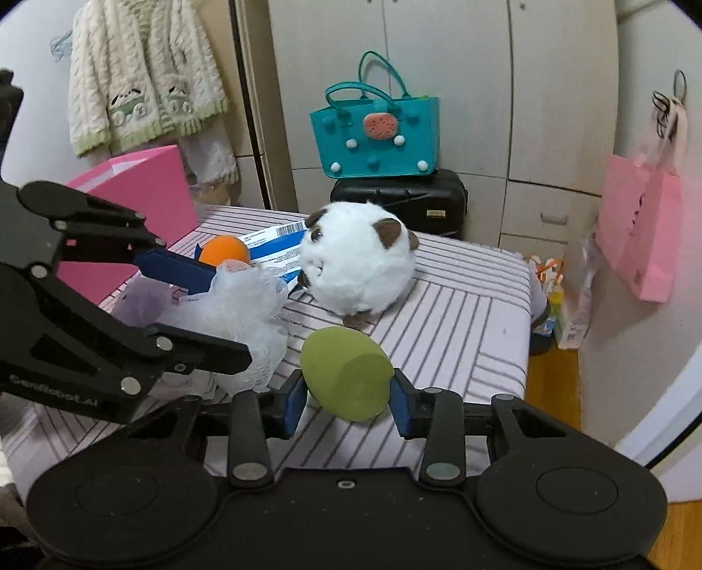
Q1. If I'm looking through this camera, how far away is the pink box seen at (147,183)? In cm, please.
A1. ~28.2 centimetres.

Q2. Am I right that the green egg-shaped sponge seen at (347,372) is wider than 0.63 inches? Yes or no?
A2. Yes.

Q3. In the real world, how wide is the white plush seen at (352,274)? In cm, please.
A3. ~7.1 centimetres.

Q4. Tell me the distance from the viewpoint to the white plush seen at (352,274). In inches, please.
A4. ~7.2 inches.

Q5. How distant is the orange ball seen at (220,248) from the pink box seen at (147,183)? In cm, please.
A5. ~15.9 centimetres.

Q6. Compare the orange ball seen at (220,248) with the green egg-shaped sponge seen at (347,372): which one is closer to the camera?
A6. The green egg-shaped sponge.

